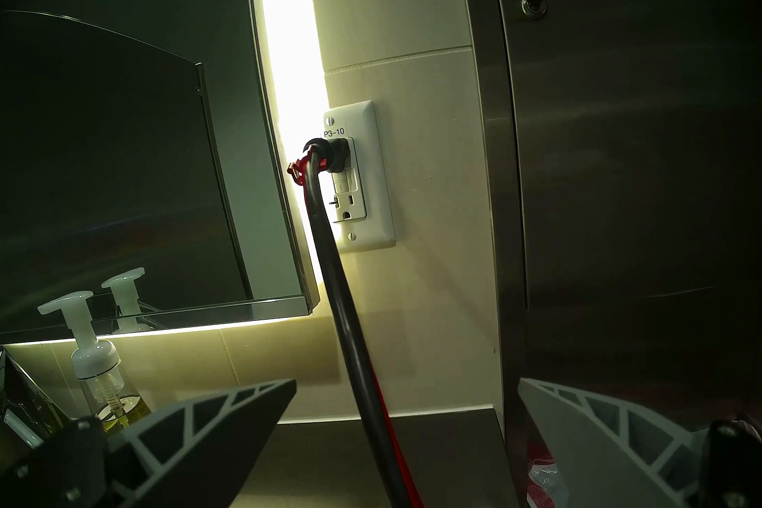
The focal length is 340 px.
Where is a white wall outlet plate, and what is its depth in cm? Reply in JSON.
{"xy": [355, 194], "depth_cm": 28.2}
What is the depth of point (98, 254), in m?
0.273
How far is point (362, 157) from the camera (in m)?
0.275
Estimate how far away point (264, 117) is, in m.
0.222
